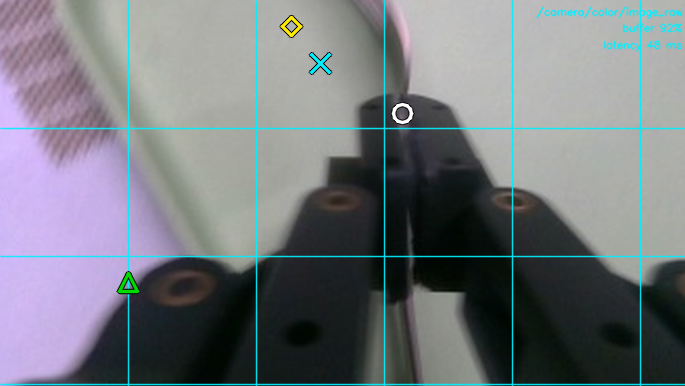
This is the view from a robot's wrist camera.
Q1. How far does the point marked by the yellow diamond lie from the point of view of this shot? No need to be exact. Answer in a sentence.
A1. From the look of it, the point marked by the yellow diamond is 0.14m from the camera.

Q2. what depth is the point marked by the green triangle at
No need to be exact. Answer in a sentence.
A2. The point marked by the green triangle lies at roughly 0.13m from the camera.

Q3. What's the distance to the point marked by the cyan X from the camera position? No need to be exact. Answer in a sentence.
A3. The z-distance from the camera to the point marked by the cyan X is 0.14m.

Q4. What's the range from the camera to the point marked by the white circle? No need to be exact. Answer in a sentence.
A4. In camera coordinates, the point marked by the white circle has a depth of 0.10m.

